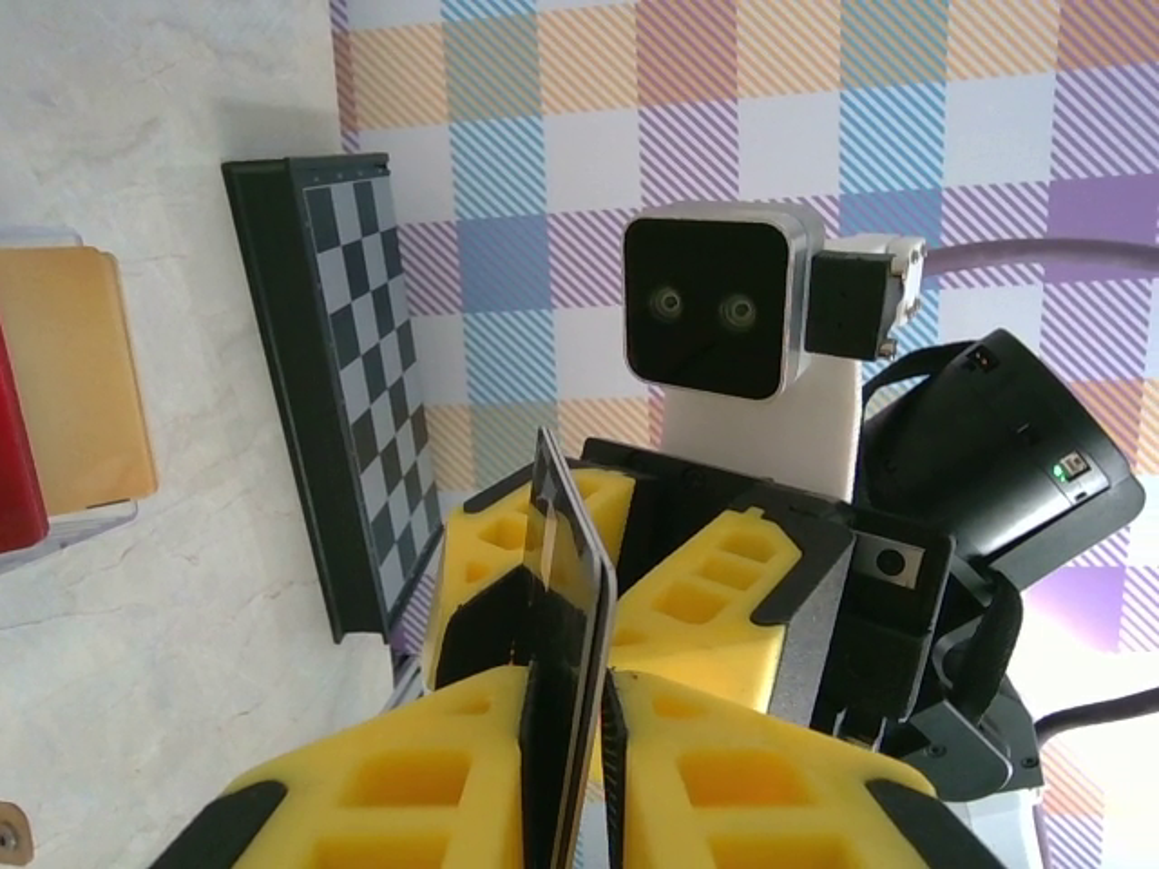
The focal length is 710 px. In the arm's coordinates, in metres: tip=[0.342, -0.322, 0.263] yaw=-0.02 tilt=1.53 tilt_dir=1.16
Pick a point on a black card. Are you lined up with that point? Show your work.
Black card: pixel (565, 618)
Going straight down, the gripper lands: left of the picture
Error right in the picture ≈ -0.019 m (measured parallel to the ground, though from here the point appears right of the landing spot)
Error up in the picture ≈ 0.003 m
Picture right, in the arm's axes = (cos(yaw), sin(yaw)) = (cos(-0.02), sin(-0.02)) = (1.000, -0.020)
Picture up, in the arm's axes = (-sin(yaw), cos(yaw)) = (0.020, 1.000)
Move = error right · picture right + error up · picture up = -0.019 · (1.000, -0.020) + 0.003 · (0.020, 1.000) = (-0.019, 0.003) m
Target = tip + move = (0.342, -0.322) + (-0.019, 0.003) = (0.323, -0.319) m
Length of the move = √((-0.019)² + 0.003²) = 0.019 m
Lined up (within 0.02 m)? 0.019 < 0.02, so yes
